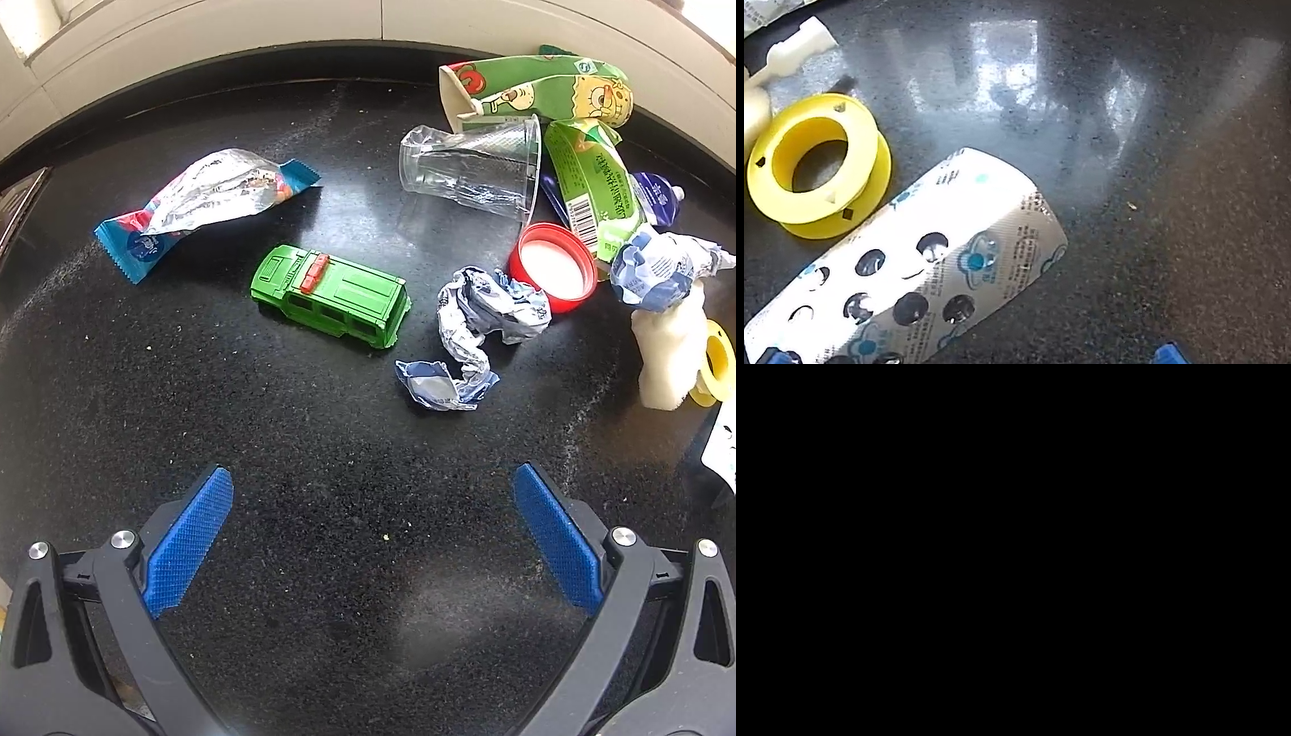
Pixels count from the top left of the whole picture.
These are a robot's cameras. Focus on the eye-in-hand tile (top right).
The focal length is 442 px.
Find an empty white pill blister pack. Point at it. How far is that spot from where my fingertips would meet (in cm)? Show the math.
Where the fingertips would meet: at (978, 352), depth ≈ 12.9 cm
Empty white pill blister pack: at (901, 288), depth ≈ 13.6 cm
Forward = object depth - fingertip depth = 13.6 - 12.9 = 0.7 cm
Right of the fingertips ≈ -2.4 cm
Down from the fingertips ≈ -1.8 cm
Total distance = √(forward² + right² + down²) = √(0.7² + (-2.4)² + (-1.8)²) = 3.1 cm
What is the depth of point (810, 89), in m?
0.198
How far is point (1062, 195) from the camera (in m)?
0.167
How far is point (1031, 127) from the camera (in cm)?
17.8
